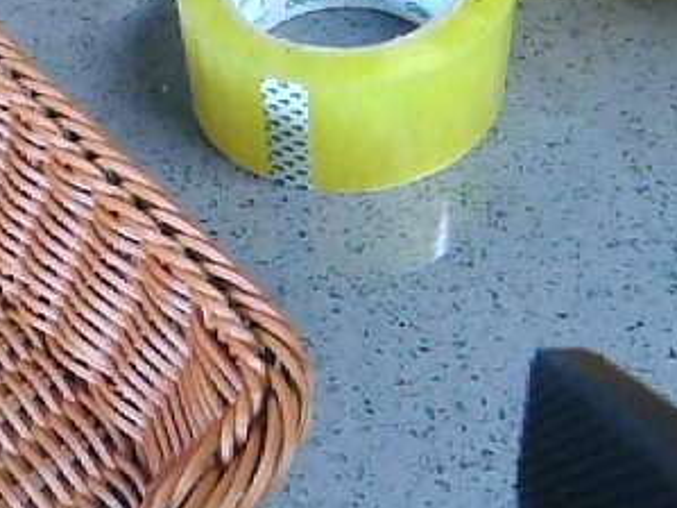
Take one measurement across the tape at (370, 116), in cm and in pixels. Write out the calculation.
True size ≈ 10.1 cm
Edges: (184, 34), (510, 34)
Apparent size = 510 − 184 = 326 px
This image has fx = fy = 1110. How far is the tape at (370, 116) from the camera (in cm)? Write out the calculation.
Distance from the camera = focal length × true size / apparent size = 1110 × 10.1 / 326 = 34.4 cm
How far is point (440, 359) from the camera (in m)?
0.312
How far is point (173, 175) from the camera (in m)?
0.373
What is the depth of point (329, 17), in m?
0.421
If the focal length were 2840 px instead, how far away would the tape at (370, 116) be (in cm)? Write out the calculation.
Distance from the camera = focal length × true size / apparent size = 2840 × 10.1 / 326 = 88.0 cm
